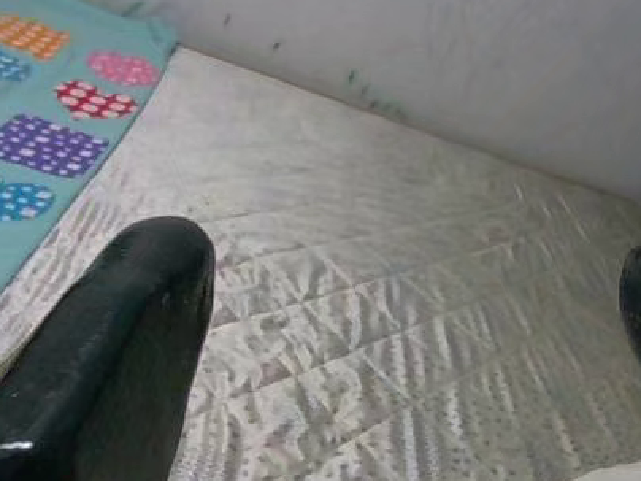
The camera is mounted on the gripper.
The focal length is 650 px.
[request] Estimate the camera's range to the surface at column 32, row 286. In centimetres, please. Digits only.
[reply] 67.6
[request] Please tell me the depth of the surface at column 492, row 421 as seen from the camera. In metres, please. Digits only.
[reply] 0.725
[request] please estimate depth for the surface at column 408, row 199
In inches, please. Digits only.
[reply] 44.5
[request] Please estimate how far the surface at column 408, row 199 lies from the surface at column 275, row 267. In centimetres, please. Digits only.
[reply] 38.2
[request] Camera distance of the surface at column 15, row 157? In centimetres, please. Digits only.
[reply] 84.2
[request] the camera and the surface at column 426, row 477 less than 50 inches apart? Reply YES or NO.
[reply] YES
